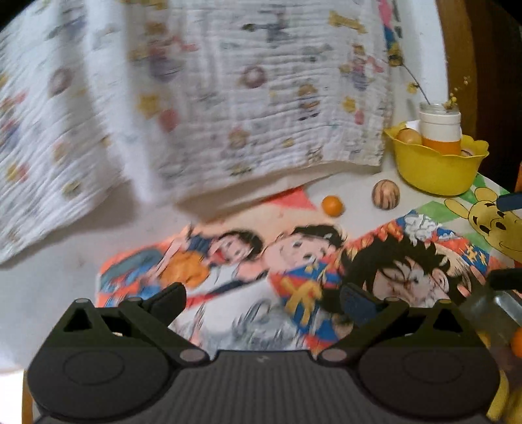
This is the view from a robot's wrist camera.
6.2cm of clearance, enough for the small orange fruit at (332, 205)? yes
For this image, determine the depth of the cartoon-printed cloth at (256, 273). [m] about 0.297m
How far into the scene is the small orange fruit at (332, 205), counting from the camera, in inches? about 14.1in
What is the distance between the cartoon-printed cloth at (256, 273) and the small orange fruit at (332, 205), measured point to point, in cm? about 15.7cm
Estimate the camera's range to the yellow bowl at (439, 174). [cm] about 31.7cm
